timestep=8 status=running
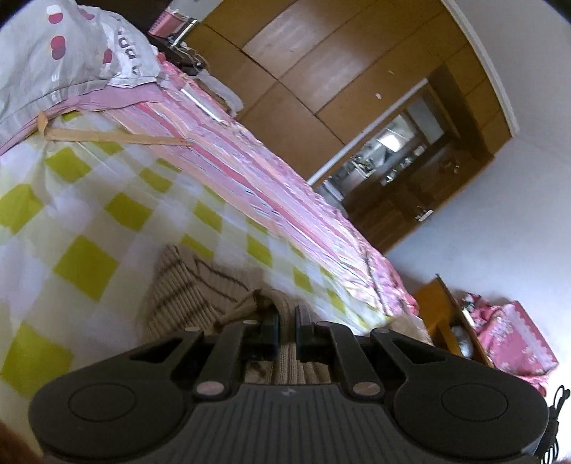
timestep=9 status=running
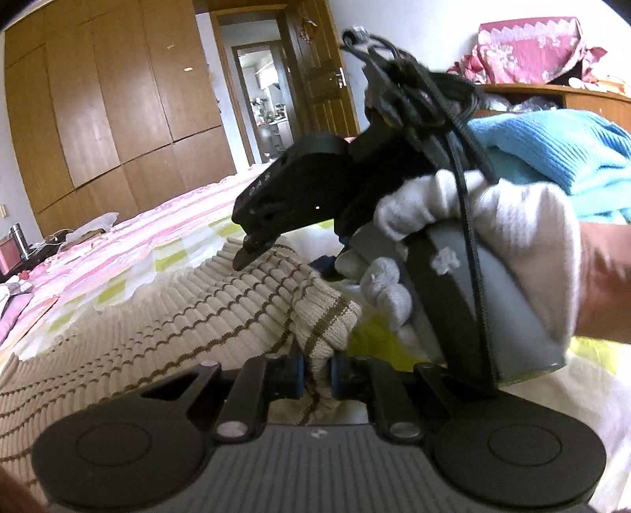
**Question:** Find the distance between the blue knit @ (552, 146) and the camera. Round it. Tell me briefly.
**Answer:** Roughly 21cm from the viewpoint.

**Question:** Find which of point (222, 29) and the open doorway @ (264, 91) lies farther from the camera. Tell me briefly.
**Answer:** The open doorway @ (264, 91) is more distant.

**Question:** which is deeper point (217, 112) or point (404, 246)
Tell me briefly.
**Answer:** Point (217, 112) is the farther one.

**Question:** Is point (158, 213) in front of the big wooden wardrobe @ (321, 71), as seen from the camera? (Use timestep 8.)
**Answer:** Yes.

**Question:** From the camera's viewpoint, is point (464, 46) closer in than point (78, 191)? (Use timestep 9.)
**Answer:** Yes.

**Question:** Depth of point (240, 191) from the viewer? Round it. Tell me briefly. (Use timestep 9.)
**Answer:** 80cm or so.

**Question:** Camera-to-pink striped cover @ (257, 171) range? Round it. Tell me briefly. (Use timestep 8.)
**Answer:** The pink striped cover @ (257, 171) sits about 82cm away.

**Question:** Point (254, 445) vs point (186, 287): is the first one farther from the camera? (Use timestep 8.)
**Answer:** No.

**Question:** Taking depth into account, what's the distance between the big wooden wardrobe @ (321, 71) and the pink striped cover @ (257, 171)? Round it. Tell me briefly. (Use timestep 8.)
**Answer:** My estimate is 160cm.

